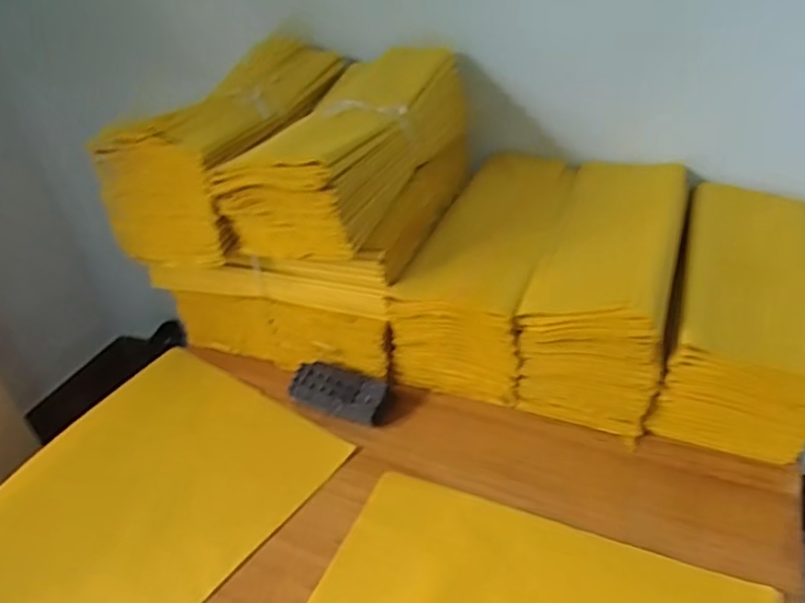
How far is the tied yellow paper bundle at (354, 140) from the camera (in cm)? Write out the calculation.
Edges: (238, 245), (460, 80)
Physical size ≈ 30.4 cm
Apparent size = √((460 − 238)² + (245 − 80)²) = 277 px
Focal length ≈ 620 px
Distance from the camera = focal length × physical size ÷ apparent size = 620 × 30.4 ÷ 277 = 68.0 cm
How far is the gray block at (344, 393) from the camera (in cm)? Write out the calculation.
Edges: (294, 376), (383, 405)
Physical size ≈ 9.9 cm
Apparent size = √((383 − 294)² + (405 − 376)²) = 94 px
Distance from the camera = focal length × physical size ÷ apparent size = 620 × 9.9 ÷ 94 = 65.3 cm
